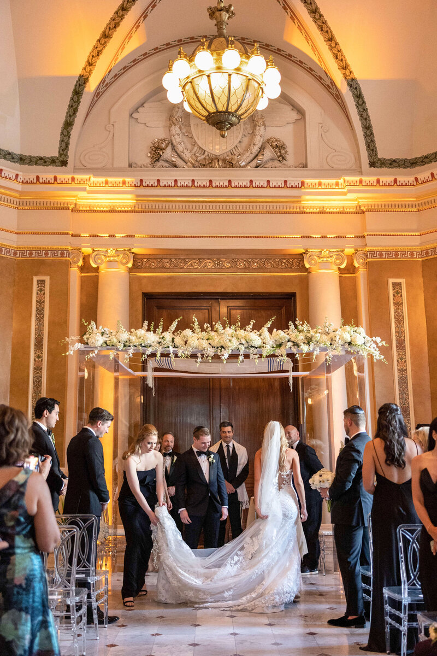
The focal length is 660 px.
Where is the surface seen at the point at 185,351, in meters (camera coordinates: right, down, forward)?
(-0.39, 0.28, 7.65)

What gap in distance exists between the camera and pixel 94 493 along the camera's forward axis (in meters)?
5.97

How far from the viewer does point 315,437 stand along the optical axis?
309 inches

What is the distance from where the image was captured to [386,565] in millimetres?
4887

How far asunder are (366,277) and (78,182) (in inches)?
191

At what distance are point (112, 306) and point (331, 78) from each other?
510 cm

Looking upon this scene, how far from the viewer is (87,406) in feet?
24.7

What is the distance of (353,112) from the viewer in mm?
10703

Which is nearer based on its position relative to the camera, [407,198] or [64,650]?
[64,650]

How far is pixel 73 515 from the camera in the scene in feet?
17.4

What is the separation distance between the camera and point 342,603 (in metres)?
6.52

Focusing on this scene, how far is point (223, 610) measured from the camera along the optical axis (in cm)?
624

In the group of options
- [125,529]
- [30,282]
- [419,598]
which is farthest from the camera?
[30,282]

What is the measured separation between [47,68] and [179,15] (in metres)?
2.24

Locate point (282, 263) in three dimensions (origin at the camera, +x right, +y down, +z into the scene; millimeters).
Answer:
(1072, -1072, 10961)

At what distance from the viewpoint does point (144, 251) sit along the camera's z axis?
10.7 m

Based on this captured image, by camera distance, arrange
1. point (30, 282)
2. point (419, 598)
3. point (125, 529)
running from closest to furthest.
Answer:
point (419, 598) < point (125, 529) < point (30, 282)

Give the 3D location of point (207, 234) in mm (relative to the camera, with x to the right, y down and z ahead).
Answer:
(-181, -1503, 10594)

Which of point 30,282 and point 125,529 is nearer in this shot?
point 125,529

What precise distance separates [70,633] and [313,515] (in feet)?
11.9

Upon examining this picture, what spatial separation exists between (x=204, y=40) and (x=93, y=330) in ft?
11.2

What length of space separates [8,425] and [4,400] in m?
7.25

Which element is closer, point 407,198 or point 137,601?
point 137,601
